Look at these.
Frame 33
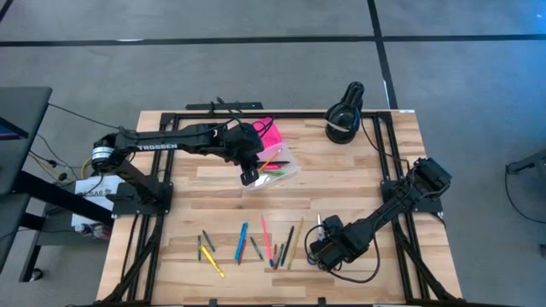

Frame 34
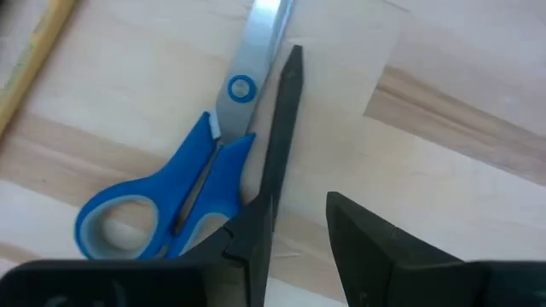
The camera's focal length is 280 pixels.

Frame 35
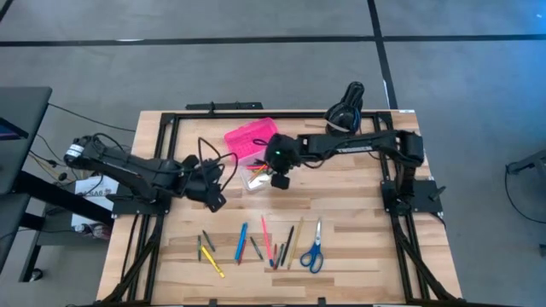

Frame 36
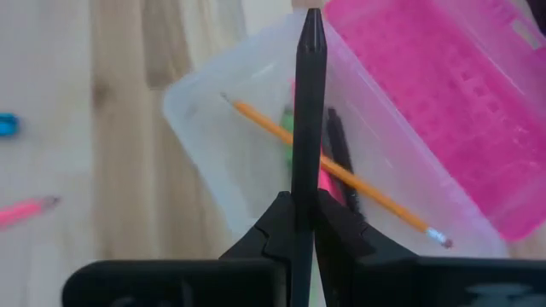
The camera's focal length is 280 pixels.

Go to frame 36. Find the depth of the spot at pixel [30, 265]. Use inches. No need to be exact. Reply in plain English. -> The spot at pixel [30, 265] has a depth from the camera of 7 inches.
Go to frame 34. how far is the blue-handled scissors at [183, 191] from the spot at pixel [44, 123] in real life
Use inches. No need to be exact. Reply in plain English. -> From the spot at pixel [44, 123] to the blue-handled scissors at [183, 191] it is 3 inches.
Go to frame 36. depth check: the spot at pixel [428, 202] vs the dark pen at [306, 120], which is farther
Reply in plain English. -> Depth comparison of the spot at pixel [428, 202] and the dark pen at [306, 120]: the farther is the spot at pixel [428, 202].
